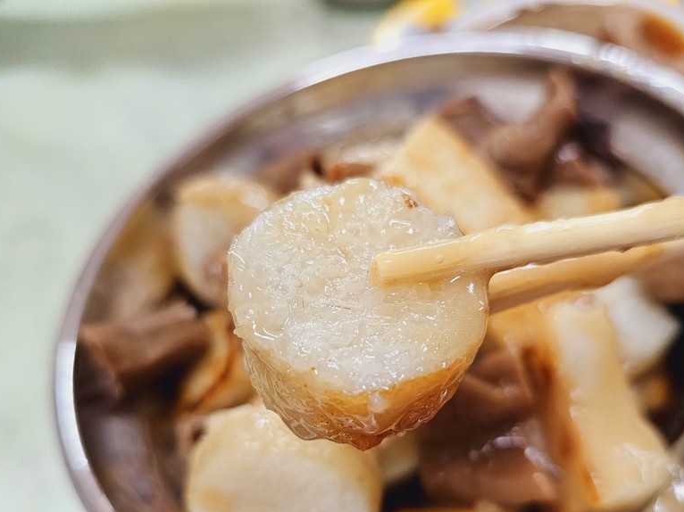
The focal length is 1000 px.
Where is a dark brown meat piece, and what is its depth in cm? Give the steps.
Location: (487, 440)
Edge pixels: (479, 499), (497, 349)
Apparent size = √((497 − 479)² + (499 − 349)²) = 151 px
Physical size ≈ 2.7 cm
Distance from the camera = focal length × physical size ÷ apparent size = 1000 × 2.7 ÷ 151 = 17.9 cm
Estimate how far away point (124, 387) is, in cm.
19.6
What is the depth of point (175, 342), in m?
0.203
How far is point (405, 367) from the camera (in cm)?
13.7
